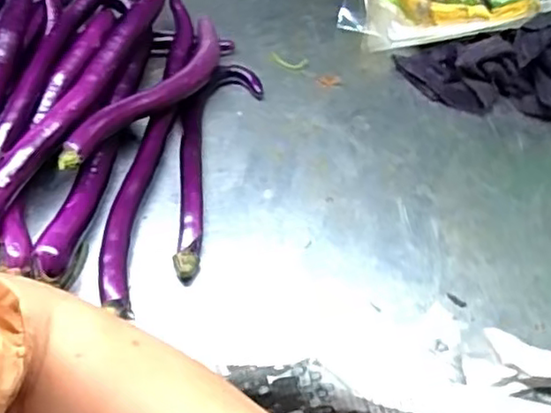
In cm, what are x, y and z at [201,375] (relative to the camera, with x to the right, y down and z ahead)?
(-3.5, 7.9, 32.1)

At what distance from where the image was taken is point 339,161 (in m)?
0.68

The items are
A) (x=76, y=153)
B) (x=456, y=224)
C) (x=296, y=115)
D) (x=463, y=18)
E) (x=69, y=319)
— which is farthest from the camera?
(x=463, y=18)

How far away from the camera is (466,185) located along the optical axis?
66.9cm

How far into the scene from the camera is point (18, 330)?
29.1 cm

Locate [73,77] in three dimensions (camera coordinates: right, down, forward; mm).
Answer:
(-193, -124, 629)

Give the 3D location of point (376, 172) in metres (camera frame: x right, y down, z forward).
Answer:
(0.100, -0.035, 0.669)

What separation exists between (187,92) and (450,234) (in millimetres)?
288

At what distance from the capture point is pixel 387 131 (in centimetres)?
70.3

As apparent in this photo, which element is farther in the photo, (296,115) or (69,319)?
(296,115)

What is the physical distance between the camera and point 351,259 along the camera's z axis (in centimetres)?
60.8

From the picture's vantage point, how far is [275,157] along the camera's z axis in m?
0.67

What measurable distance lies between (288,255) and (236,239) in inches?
1.93

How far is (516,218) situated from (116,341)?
458 millimetres

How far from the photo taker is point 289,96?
28.61 inches

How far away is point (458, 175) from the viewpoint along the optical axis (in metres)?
0.68

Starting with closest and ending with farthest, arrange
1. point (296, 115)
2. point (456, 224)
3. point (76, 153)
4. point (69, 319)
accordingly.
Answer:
point (69, 319), point (76, 153), point (456, 224), point (296, 115)

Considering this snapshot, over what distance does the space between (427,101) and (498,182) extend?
4.72 inches

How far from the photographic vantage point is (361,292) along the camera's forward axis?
589mm

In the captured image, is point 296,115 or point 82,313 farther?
point 296,115

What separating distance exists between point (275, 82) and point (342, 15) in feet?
0.47

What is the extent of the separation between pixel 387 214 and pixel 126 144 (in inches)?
10.30

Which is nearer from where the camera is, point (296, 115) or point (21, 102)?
point (21, 102)
